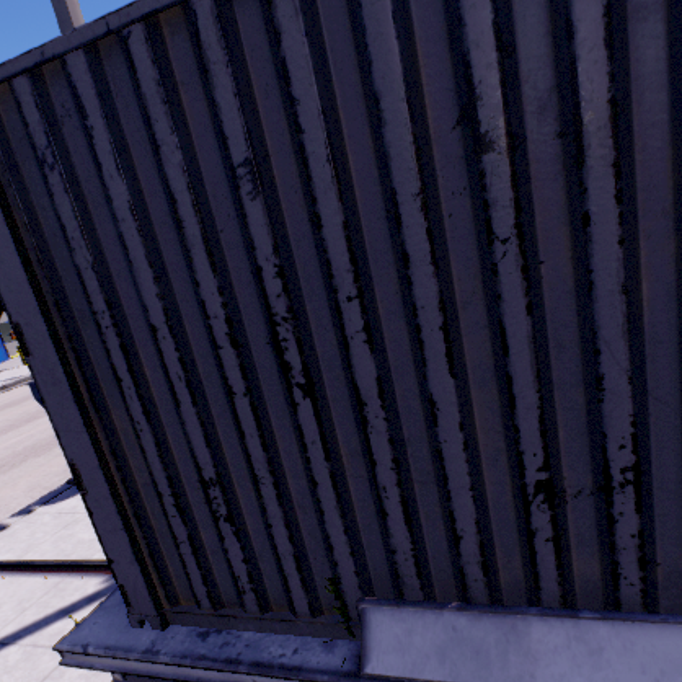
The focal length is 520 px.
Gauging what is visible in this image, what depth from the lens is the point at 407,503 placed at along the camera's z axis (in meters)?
2.02

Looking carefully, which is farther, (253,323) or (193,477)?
(193,477)

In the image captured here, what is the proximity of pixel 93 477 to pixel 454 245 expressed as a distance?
201cm

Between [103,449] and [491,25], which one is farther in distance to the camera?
[103,449]

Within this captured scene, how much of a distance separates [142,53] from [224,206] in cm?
55

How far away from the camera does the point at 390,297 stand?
1861 mm

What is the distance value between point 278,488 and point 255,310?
0.77m

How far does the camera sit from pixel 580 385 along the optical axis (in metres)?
1.70

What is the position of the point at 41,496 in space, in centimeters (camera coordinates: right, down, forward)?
(-526, 280, 927)

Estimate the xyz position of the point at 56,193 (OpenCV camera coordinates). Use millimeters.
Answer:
(-1135, -577, 2228)

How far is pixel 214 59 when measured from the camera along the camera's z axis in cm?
185

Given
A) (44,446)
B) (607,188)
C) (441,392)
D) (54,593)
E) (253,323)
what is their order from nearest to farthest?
(607,188)
(441,392)
(253,323)
(54,593)
(44,446)

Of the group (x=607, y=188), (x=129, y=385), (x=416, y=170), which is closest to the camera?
(x=607, y=188)

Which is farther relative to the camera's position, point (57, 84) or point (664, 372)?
point (57, 84)

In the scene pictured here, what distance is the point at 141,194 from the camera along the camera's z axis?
212 centimetres

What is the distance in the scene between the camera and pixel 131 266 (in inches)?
86.3

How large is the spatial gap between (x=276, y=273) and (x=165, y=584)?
1801 millimetres

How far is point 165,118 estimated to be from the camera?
1.97 meters

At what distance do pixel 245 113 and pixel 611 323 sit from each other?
1381mm

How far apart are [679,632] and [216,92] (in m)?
2.46

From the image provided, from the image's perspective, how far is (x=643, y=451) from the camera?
5.44ft

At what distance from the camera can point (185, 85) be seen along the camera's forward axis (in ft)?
6.38

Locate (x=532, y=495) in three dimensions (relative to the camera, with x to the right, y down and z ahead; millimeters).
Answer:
(699, 565, 1815)
